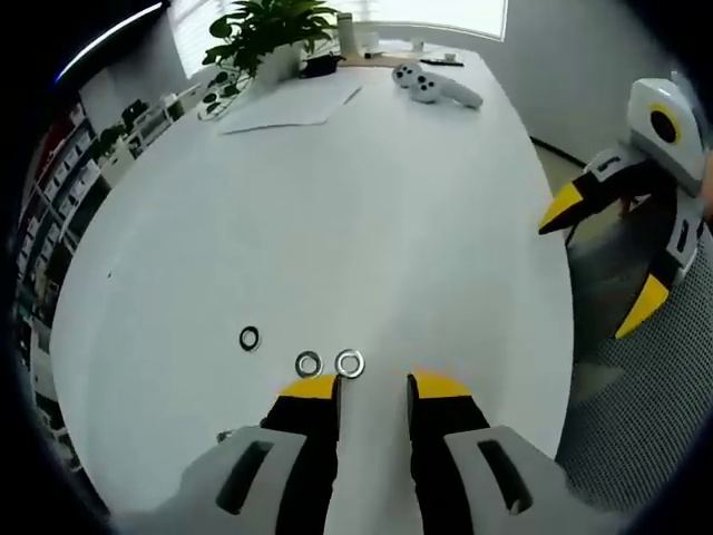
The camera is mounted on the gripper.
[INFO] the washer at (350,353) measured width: 0.02 meters
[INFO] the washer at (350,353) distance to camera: 0.15 meters
